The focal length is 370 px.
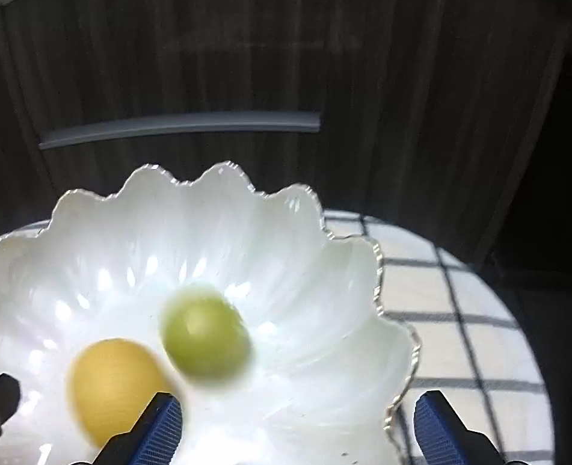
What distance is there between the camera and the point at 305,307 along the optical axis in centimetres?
22.5

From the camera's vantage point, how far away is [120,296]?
9.99 inches

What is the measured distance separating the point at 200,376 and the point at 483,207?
72.1 cm

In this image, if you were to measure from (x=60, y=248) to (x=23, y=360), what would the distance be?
8.8 cm

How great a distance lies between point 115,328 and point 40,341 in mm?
61

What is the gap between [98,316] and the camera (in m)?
0.241

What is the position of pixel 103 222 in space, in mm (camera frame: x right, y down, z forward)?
(-139, -12, 260)

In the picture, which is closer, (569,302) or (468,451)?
(468,451)

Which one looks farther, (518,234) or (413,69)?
(518,234)

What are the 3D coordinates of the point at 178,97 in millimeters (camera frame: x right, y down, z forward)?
(-190, -249, 620)

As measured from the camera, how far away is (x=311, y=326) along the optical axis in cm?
21.7

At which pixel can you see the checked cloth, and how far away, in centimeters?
(467, 340), 23.4 centimeters

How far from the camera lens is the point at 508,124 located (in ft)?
1.945

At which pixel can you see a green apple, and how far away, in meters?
(205,337), 0.185 meters

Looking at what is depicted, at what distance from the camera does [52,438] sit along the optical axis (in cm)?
17.1

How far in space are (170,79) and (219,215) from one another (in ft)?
1.480

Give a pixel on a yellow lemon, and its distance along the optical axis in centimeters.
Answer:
(112, 388), 14.8 centimeters

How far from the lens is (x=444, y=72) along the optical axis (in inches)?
21.75

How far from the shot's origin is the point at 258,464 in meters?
0.168

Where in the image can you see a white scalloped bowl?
(100, 231)

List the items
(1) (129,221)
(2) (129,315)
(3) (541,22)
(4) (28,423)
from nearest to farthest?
(4) (28,423)
(2) (129,315)
(1) (129,221)
(3) (541,22)
